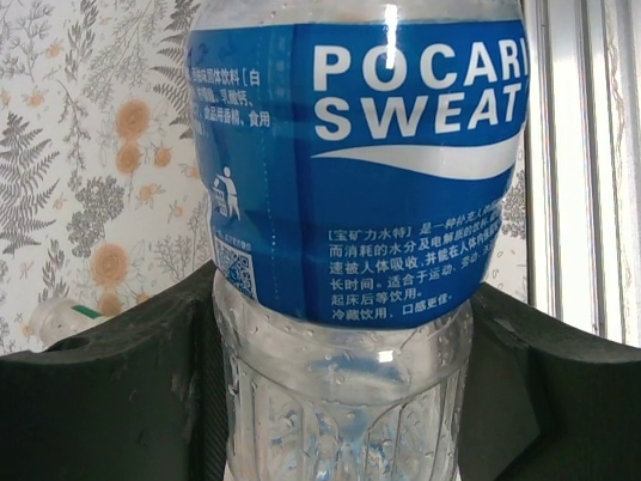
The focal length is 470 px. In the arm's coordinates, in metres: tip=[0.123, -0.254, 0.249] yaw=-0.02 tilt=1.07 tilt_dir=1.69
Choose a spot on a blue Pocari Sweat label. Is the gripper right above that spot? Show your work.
Blue Pocari Sweat label: at (358, 174)
Spot straight below the gripper: (339, 257)
Offset right in the picture ≈ 0.026 m
Offset up in the picture ≈ 0.008 m
Picture right, in the arm's axes = (cos(yaw), sin(yaw)) = (cos(-0.02), sin(-0.02)) = (1.000, -0.020)
Picture up, in the arm's axes = (-sin(yaw), cos(yaw)) = (0.020, 1.000)
Move = offset right × picture right + offset up × picture up = 0.026 × (1.000, -0.020) + 0.008 × (0.020, 1.000) = (0.026, 0.007) m
New position = tip + move = (0.123, -0.254) + (0.026, 0.007) = (0.149, -0.247) m
Distance to move = √(0.026² + 0.007²) = 0.027 m
Lined up (within 0.02 m)? 0.027 ≥ 0.02, so no
